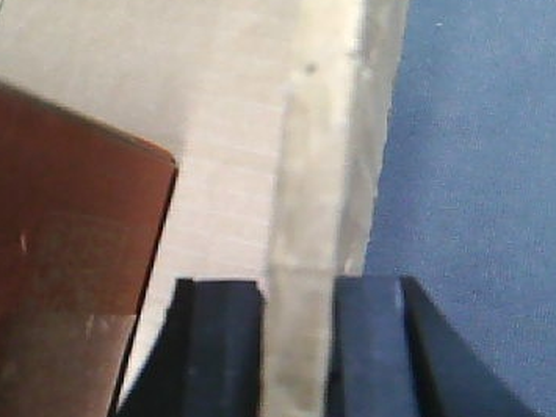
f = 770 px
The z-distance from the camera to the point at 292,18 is 11 in.
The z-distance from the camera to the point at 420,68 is 25 in.
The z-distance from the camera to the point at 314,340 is 4 in.
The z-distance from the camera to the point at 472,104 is 24 in.
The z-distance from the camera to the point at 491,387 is 3 in.
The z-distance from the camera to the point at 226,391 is 4 in.
